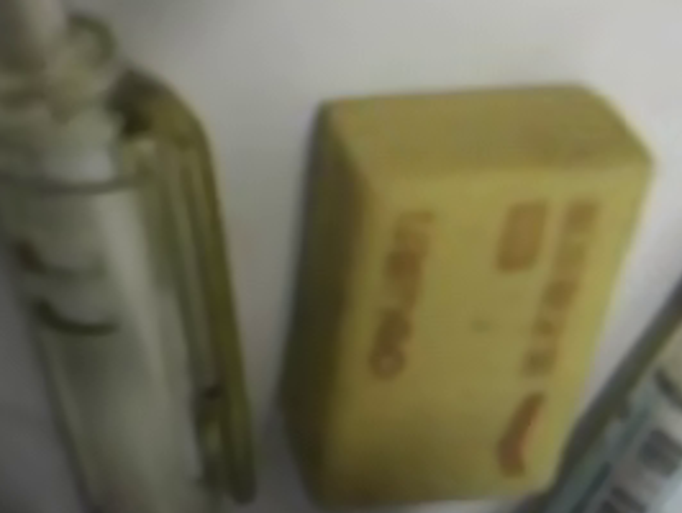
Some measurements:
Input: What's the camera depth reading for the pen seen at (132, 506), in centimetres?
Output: The pen seen at (132, 506) is at a depth of 9.7 cm.
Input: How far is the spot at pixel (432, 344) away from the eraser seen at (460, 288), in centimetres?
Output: A straight line from the spot at pixel (432, 344) to the eraser seen at (460, 288) would be 0.5 cm long.
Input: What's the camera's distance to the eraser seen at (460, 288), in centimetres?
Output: The scene depth at the eraser seen at (460, 288) is 8.9 cm.
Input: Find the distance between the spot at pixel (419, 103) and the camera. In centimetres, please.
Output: From the viewpoint of this photo, the spot at pixel (419, 103) is 9.1 cm away.
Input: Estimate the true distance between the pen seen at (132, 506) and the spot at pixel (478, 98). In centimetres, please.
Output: Straight-line distance, the pen seen at (132, 506) to the spot at pixel (478, 98): 4.1 cm.
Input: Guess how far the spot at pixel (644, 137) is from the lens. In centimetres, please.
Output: The camera is separated from the spot at pixel (644, 137) by 10.0 cm.
